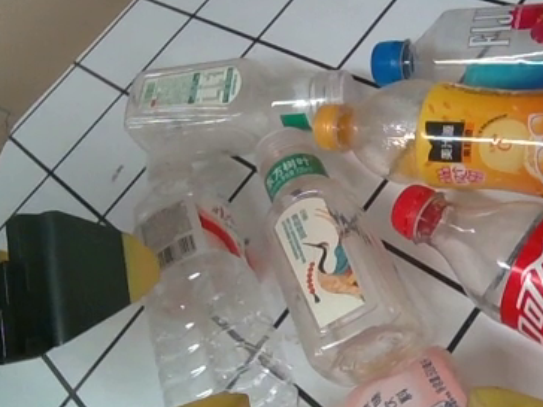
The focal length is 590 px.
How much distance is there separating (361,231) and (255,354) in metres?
0.109

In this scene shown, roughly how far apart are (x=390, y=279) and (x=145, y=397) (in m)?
0.190

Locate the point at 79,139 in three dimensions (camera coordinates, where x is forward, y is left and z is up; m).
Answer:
(0.571, 0.176, 0.060)

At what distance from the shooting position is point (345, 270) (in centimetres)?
29.4

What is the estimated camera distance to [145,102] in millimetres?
434

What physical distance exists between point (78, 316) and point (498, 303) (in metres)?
0.188

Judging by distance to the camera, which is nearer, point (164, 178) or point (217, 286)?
point (217, 286)

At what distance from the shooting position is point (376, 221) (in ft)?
1.218

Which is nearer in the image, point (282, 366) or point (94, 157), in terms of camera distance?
point (282, 366)

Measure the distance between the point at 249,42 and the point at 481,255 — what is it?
327 mm

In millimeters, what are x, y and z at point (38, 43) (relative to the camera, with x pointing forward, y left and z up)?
(678, 253, 175)

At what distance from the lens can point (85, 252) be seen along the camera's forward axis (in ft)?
0.903

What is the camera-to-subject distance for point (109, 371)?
1.353 feet

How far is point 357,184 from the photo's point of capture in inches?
15.37

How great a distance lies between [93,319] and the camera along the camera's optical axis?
27.2 centimetres

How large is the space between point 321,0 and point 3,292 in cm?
36.1

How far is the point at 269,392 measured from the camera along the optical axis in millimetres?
347

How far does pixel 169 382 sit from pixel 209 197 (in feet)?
0.391

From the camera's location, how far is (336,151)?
386mm

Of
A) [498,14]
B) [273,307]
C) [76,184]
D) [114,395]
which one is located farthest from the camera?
[76,184]

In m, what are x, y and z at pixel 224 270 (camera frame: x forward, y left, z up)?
(0.351, 0.027, -0.039)

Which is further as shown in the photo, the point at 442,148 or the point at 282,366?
the point at 282,366

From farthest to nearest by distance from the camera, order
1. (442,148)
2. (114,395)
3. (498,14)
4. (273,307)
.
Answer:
(114,395) > (273,307) > (498,14) > (442,148)
